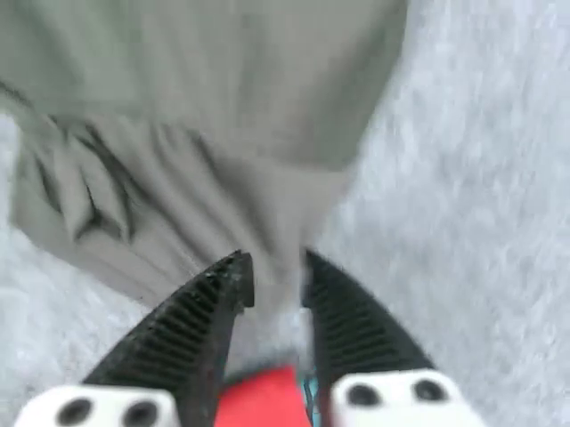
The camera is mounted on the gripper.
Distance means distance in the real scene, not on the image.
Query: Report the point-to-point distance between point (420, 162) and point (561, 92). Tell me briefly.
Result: Going straight from point (420, 162) to point (561, 92) covers 0.078 m.
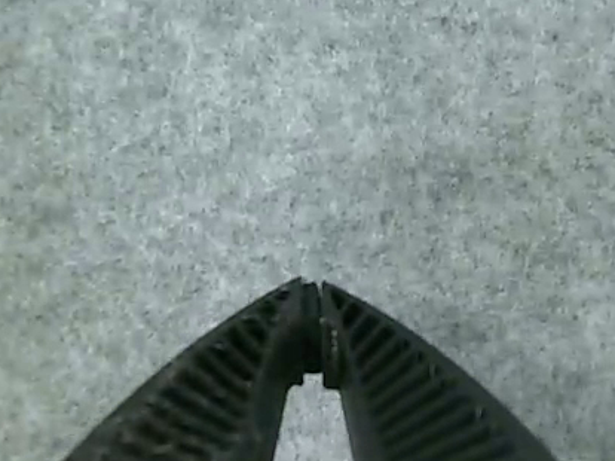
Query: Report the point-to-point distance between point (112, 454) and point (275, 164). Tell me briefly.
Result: Going straight from point (112, 454) to point (275, 164) covers 0.077 m.
